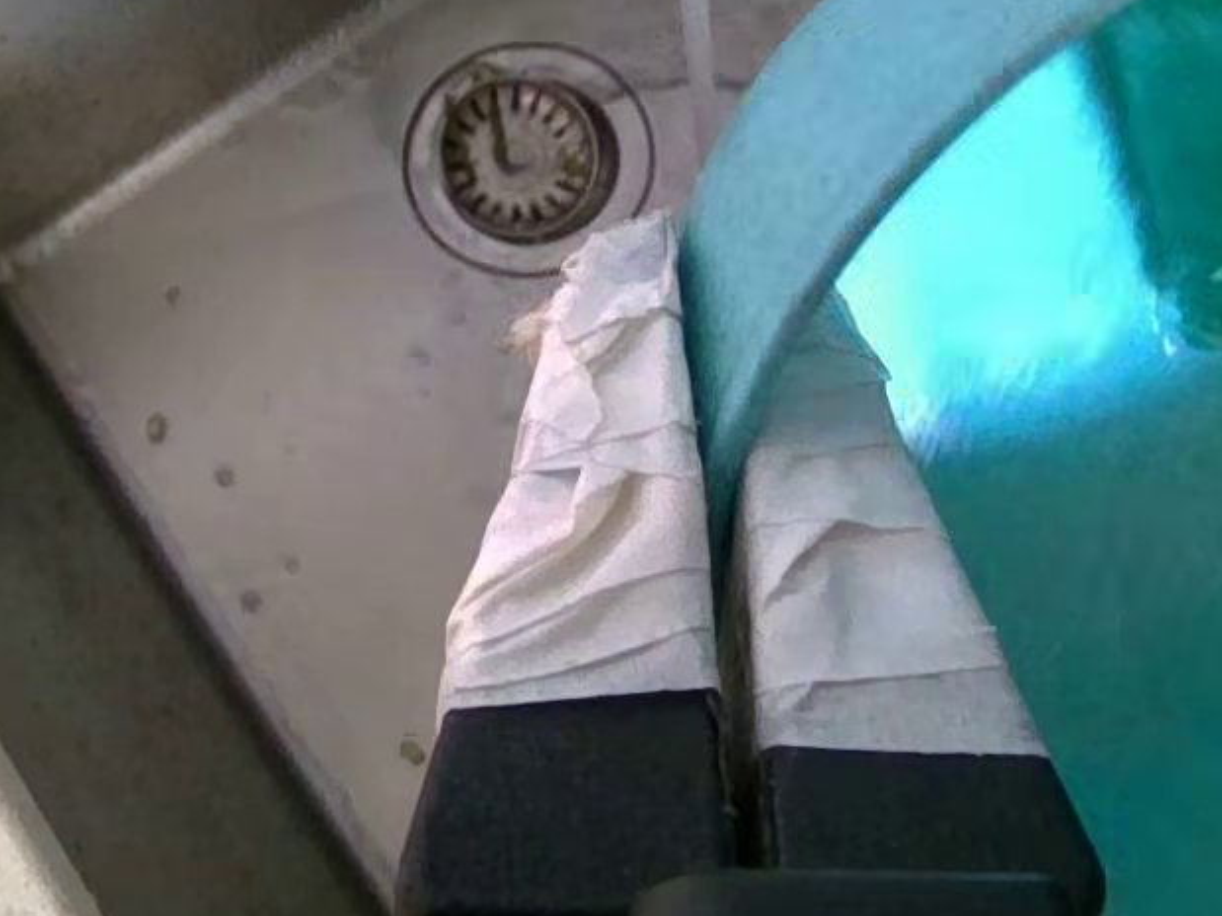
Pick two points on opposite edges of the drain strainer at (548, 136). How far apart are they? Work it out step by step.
Actual size ≈ 11.4 cm
Edge pixels: (423, 226), (622, 83)
Size in the image = √((622 − 423)² + (226 − 83)²) = 245 px
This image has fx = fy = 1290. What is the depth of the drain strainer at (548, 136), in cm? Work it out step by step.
Depth = focal length × actual size ÷ size in the image = 1290 × 11.4 ÷ 245 = 60.0 cm
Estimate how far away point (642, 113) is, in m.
0.595
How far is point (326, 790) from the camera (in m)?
0.521
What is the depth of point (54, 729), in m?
0.371
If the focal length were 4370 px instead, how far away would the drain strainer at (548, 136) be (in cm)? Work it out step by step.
Depth = focal length × actual size ÷ size in the image = 4370 × 11.4 ÷ 245 = 203.3 cm
